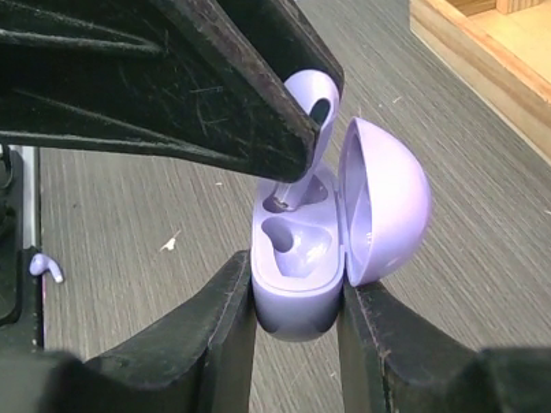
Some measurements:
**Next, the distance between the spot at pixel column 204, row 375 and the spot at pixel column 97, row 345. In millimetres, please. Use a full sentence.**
The vector from the spot at pixel column 204, row 375 to the spot at pixel column 97, row 345 has a length of 319 millimetres.

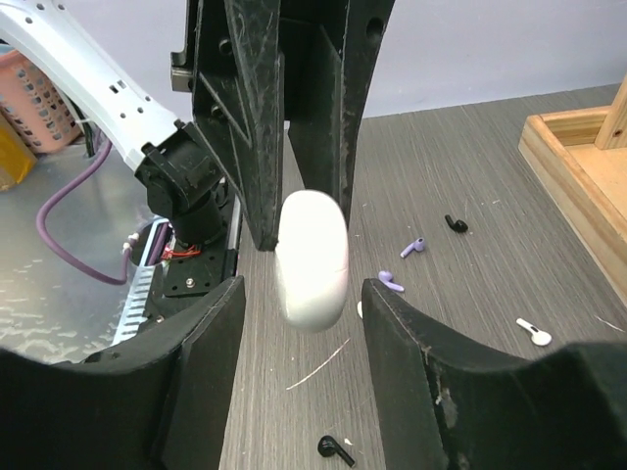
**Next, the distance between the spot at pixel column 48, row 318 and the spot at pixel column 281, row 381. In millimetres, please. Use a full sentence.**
The vector from the spot at pixel column 48, row 318 to the spot at pixel column 281, row 381 has a length of 302 millimetres.

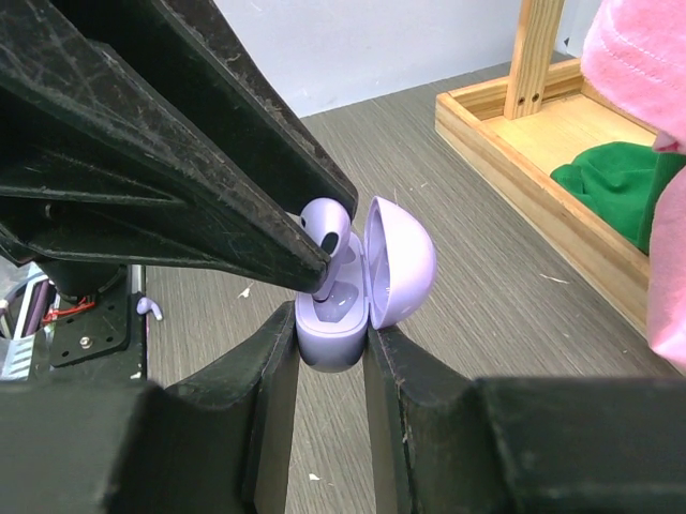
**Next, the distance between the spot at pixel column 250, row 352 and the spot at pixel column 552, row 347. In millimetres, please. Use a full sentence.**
The vector from the spot at pixel column 250, row 352 to the spot at pixel column 552, row 347 has a length of 312 millimetres.

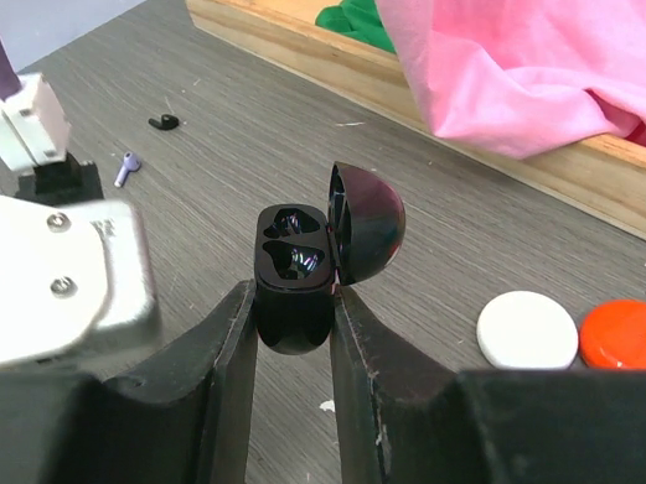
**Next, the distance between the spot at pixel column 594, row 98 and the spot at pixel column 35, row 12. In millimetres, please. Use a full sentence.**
The vector from the spot at pixel column 594, row 98 to the spot at pixel column 35, row 12 has a length of 658 millimetres.

